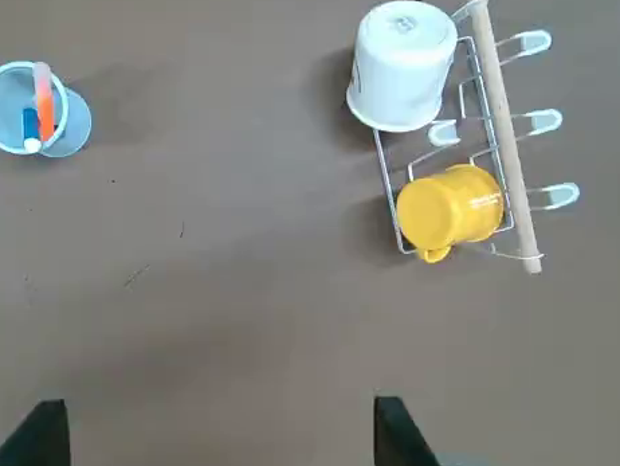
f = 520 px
Is the yellow IKEA cup sitting left or right of the fingertips?
right

In the approach direction, what's the distance between the fingertips and the yellow IKEA cup? Write numbers in words.
twenty-nine centimetres

To have my jaws aim straight at the yellow IKEA cup, which way in my camera view: up or down?
up

